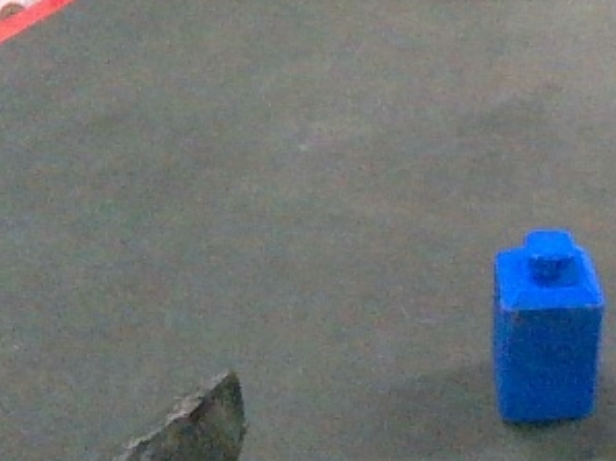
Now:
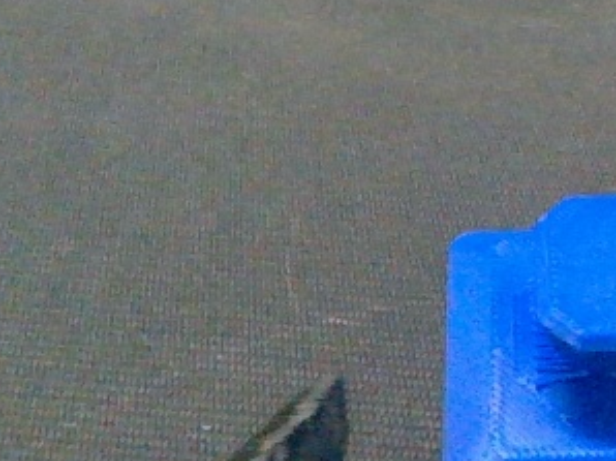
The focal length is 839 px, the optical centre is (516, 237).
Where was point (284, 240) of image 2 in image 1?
[396, 294]
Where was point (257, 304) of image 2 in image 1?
[390, 316]
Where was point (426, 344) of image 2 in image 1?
[466, 327]
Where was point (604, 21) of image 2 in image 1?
[532, 205]
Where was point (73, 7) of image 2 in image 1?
[256, 199]
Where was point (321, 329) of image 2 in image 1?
[420, 323]
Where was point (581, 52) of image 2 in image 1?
[522, 219]
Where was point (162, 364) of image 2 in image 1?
[355, 336]
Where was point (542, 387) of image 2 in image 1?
[526, 274]
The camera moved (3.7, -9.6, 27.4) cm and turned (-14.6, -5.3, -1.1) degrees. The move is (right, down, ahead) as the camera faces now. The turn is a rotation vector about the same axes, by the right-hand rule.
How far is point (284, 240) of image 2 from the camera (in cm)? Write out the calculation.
In image 1: (396, 294)
Lens distortion: small
Corrected for the turn = (396, 294) rotated by (14.6, 5.3, 1.1) degrees = (475, 77)
Parallax in x = 475 - 284 = 191 px
Pixels from centre = 475 - 516 = -41 px
Depth = (focal length · move right - pixels from centre · move ahead) / parallax = (839 · 3.7 - (-41) · 27.4) / 191 = (3104.3 - (-1123.4)) / 191 = 4227.7 / 191 = 22.1 cm
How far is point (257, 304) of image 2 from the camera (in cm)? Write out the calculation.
In image 1: (390, 316)
Lens distortion: small
Corrected for the turn = (390, 316) rotated by (14.6, 5.3, 1.1) degrees = (469, 99)
Parallax in x = 469 - 257 = 212 px
Pixels from centre = 469 - 516 = -47 px
Depth = (focal length · move right - pixels from centre · move ahead) / parallax = (839 · 3.7 - (-47) · 27.4) / 212 = (3104.3 - (-1287.8)) / 212 = 4392.1 / 212 = 20.7 cm
